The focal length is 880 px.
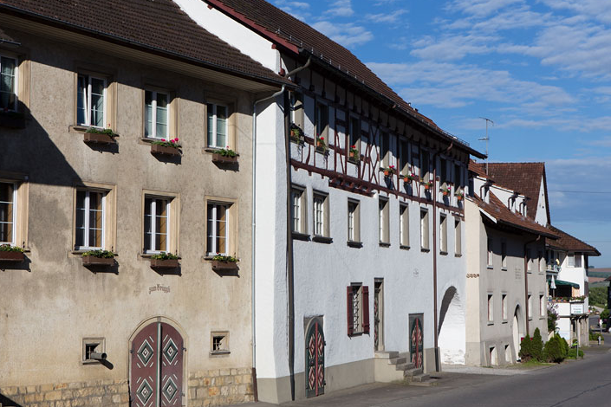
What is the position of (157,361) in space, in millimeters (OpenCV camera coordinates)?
(-3222, 3439, 19049)

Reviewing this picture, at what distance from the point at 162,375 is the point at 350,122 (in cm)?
1106

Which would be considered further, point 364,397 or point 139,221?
point 364,397

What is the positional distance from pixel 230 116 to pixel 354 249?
7269 mm

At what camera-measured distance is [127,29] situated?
18695 millimetres

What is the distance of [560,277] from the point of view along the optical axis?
235ft

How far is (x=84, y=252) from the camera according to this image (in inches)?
689

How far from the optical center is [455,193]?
38.8 m

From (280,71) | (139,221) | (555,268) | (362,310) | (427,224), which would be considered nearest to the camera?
(139,221)

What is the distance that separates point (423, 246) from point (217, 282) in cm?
1487

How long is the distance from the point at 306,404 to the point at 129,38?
9.60 metres

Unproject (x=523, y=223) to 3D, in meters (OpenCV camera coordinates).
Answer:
(11.68, 1.09, 46.87)

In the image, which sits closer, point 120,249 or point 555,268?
point 120,249

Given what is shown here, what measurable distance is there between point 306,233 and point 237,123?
394cm

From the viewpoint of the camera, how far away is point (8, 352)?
15.9 m

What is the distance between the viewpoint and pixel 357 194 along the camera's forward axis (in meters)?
27.5

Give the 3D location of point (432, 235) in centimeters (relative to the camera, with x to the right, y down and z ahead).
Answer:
(504, 126, 3483)

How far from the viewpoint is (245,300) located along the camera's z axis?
2145 cm

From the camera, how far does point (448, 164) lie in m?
37.9

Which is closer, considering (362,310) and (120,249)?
(120,249)

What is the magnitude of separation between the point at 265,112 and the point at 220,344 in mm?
5852

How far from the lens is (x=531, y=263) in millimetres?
51099

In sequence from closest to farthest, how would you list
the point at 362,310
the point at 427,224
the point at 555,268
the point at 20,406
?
the point at 20,406
the point at 362,310
the point at 427,224
the point at 555,268
